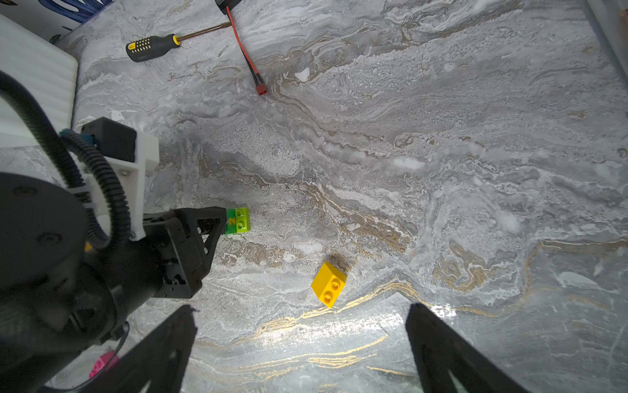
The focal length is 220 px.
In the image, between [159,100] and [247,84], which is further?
[159,100]

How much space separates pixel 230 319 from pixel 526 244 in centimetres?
35.9

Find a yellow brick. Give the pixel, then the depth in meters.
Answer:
(329, 283), 0.247 meters

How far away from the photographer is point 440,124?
0.26 metres

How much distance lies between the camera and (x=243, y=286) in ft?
1.00

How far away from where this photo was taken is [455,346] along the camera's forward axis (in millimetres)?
69

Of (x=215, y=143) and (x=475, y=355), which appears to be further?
(x=215, y=143)

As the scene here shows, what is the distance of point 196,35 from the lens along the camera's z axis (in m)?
0.37

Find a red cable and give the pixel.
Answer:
[245,51]

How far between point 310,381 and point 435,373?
0.814ft

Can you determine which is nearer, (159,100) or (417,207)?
(417,207)

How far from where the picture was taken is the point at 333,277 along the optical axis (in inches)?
9.72

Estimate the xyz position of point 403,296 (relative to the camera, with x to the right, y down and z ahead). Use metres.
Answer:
(0.113, 0.111, 0.251)

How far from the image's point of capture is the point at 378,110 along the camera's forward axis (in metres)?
0.28

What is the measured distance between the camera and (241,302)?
305 millimetres

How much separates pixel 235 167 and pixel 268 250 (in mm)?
123

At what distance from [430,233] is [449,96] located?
0.15 m

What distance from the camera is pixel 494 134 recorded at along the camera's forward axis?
9.48 inches

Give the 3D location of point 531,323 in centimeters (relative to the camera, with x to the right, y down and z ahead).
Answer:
(22.5, 12.1, 21.8)

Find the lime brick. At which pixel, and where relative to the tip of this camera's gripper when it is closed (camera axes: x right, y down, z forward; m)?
(242,219), offset (-0.086, -0.016, 0.208)
